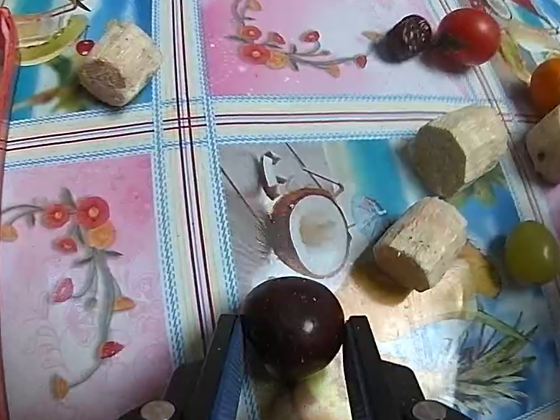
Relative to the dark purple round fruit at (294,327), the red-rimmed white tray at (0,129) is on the left in the image.
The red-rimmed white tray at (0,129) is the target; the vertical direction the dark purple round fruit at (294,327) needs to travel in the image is up.
